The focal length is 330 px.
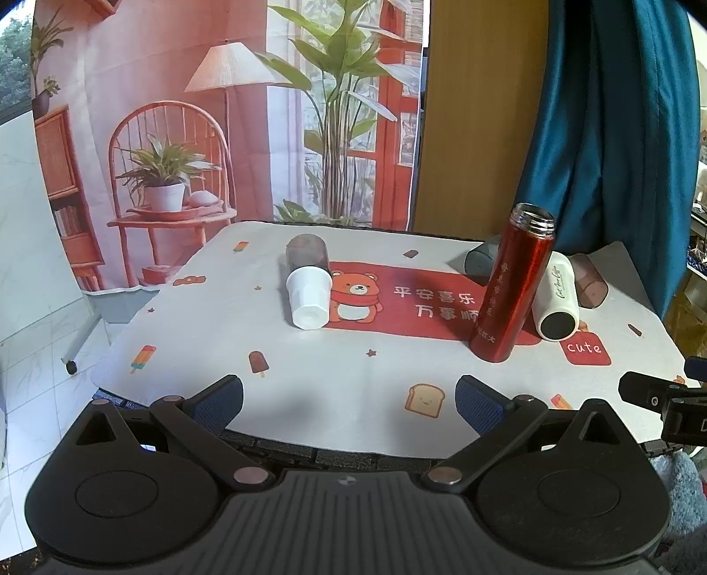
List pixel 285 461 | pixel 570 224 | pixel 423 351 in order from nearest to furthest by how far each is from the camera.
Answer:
1. pixel 285 461
2. pixel 423 351
3. pixel 570 224

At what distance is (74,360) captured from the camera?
0.92m

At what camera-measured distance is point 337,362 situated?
0.38m

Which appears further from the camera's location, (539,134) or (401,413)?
(539,134)

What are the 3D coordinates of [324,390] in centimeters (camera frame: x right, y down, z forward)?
(-3.1, 9.9, 34.2)

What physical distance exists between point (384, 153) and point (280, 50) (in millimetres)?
364

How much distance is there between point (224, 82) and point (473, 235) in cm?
70.9

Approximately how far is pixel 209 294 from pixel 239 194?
1.406ft

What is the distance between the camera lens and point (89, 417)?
0.07 meters

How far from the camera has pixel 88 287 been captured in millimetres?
920

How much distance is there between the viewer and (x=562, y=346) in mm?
400

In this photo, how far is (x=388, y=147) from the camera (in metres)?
0.75

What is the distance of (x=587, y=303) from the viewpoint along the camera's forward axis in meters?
0.47

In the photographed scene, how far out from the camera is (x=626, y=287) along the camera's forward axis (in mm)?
518

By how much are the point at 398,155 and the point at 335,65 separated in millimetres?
274

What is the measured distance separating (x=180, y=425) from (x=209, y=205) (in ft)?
2.81

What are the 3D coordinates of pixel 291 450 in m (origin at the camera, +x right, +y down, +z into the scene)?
(-0.059, 0.143, 0.284)

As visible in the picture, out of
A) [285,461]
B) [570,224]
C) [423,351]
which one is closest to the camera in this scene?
[285,461]

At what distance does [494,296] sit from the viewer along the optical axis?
0.34m

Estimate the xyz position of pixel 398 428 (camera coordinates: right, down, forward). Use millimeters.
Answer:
(44, 129, 306)

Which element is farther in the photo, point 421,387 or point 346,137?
point 346,137

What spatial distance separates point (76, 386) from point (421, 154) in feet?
4.43
